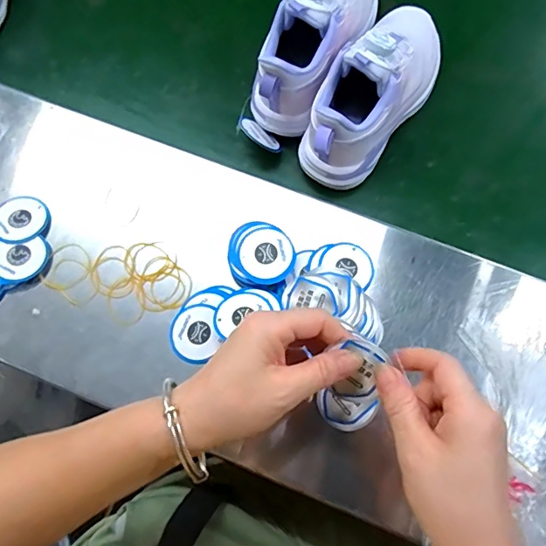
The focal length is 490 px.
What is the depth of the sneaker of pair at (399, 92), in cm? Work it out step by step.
Opposite edges: (430, 16), (307, 175)
Actual size ≈ 19.5 cm
Apparent size = √((430 - 307)² + (175 - 16)²) = 201 px
Depth = focal length · actual size / apparent size = 490 · 19.5 / 201 = 47.5 cm
